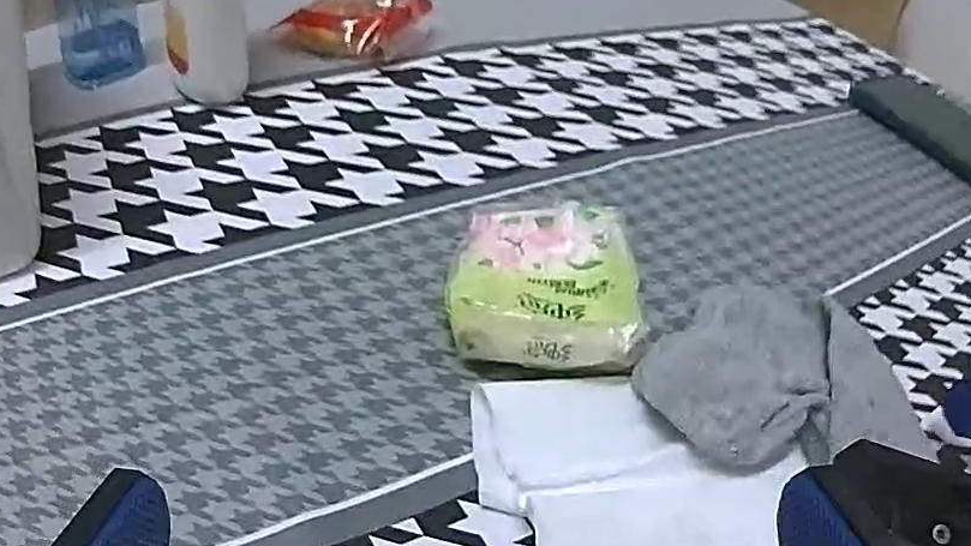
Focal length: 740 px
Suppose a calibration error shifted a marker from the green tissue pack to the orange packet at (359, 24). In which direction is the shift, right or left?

left

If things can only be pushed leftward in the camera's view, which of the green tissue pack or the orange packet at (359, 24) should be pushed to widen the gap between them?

the orange packet

